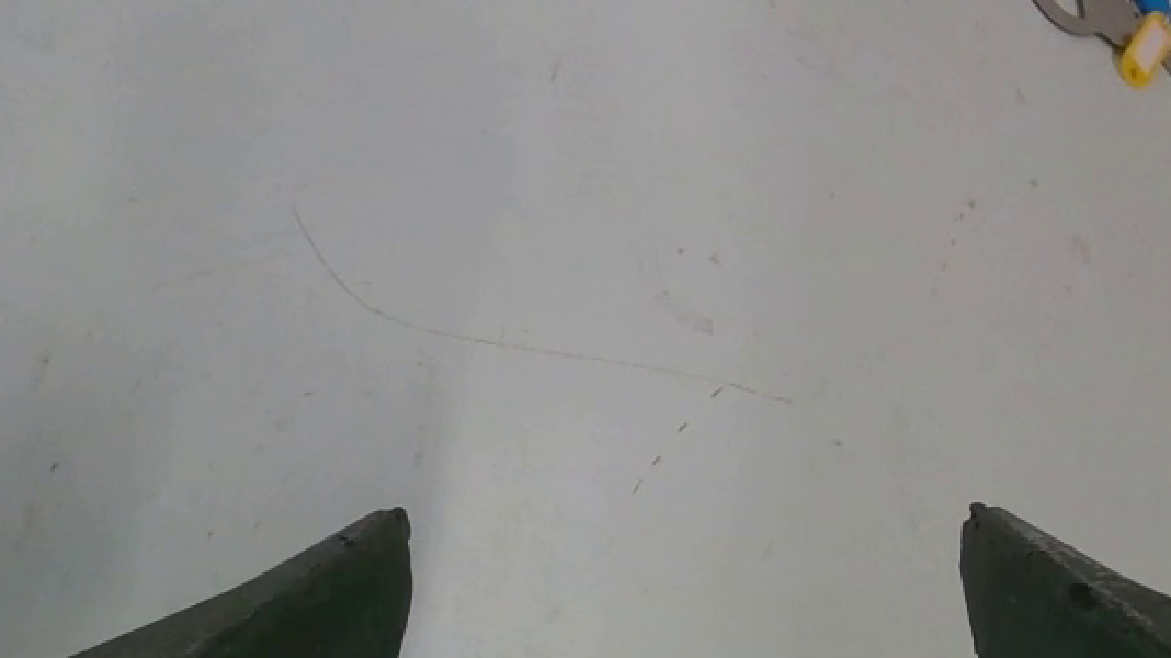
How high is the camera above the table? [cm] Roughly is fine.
About 25 cm

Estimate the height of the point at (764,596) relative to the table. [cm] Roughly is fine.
About 0 cm

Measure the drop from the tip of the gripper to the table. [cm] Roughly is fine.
About 12 cm

